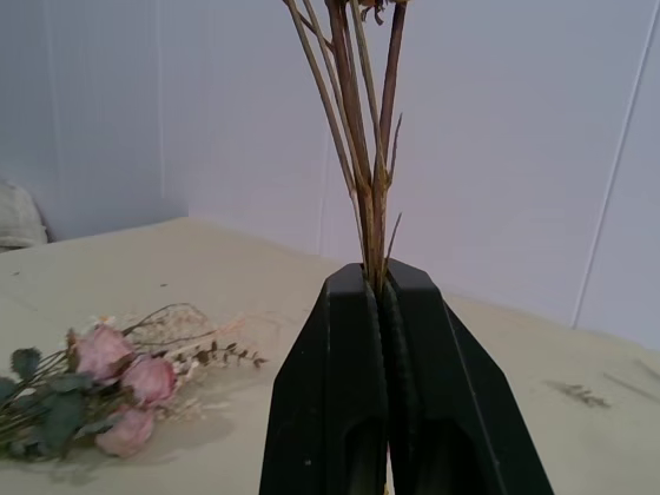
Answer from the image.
1. Is it more than 30 cm from the camera to the spot at (566,418)?
Yes.
2. Which has the lower depth value, the spot at (604,275) or the spot at (151,373)?
The spot at (151,373).
3. Is the spot at (561,384) farther from the camera than the spot at (598,179), or is it the other way around?
The spot at (598,179).
